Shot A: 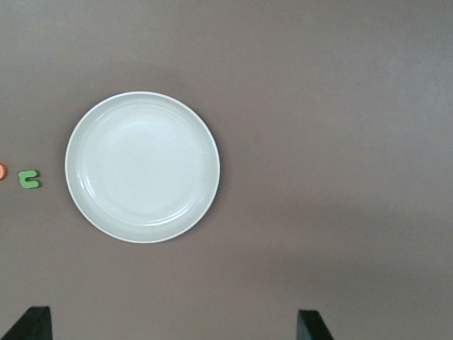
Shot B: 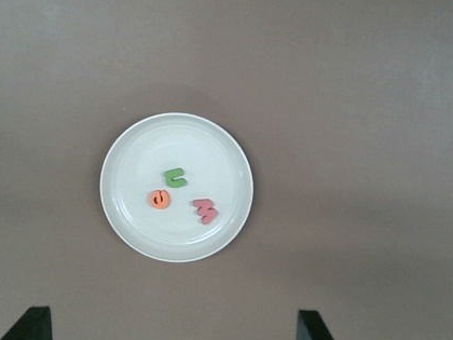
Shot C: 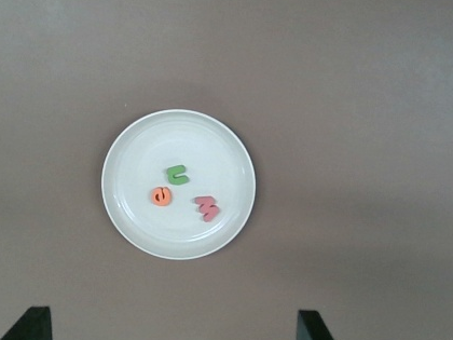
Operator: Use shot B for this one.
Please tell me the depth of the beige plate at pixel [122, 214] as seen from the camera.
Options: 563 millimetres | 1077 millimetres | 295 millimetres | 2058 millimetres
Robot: 563 millimetres
